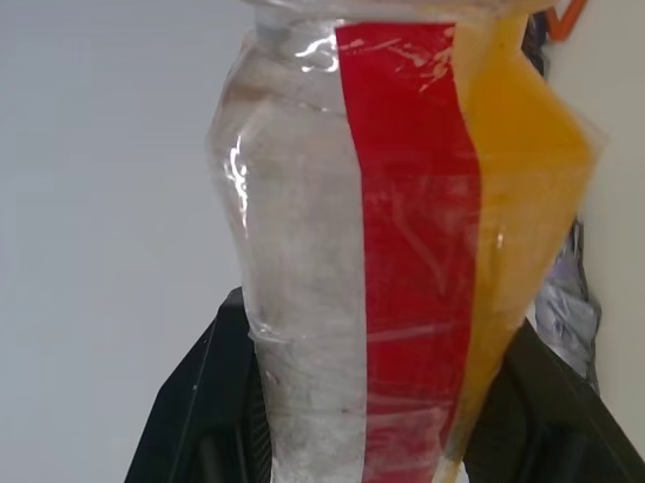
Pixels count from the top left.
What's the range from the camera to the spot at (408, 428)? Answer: It's about 0.070 meters away.
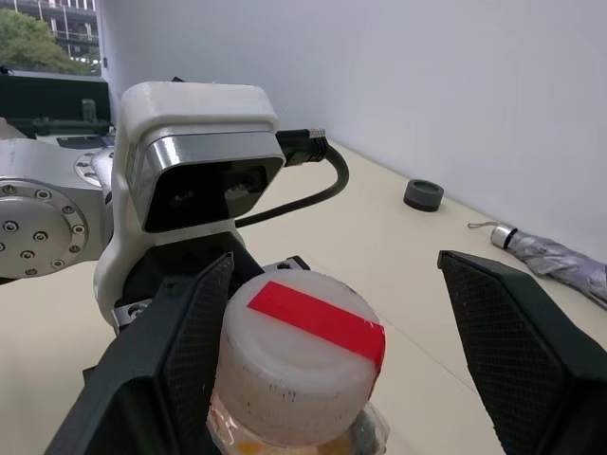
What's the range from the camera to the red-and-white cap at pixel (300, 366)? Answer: It's about 0.086 meters away.
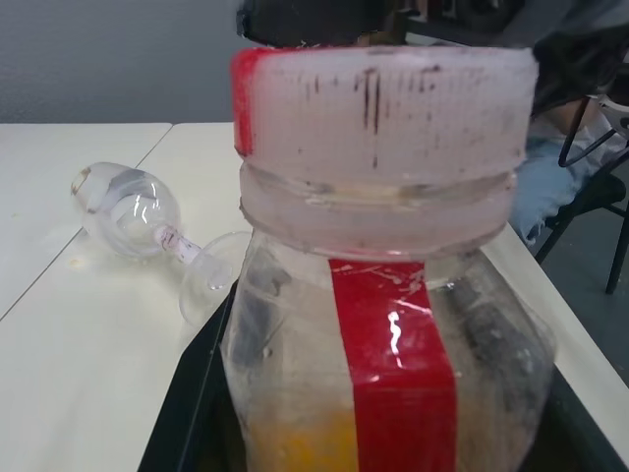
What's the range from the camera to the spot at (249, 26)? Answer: It's about 0.088 meters away.
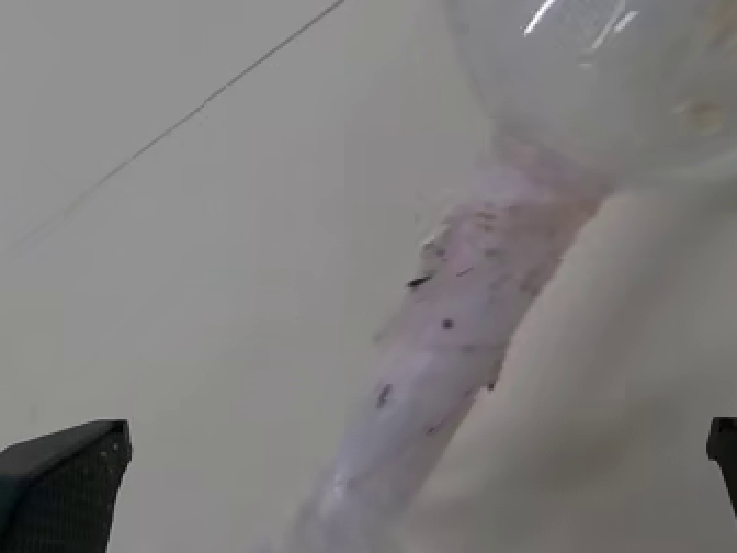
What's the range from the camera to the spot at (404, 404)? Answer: It's about 0.137 meters away.
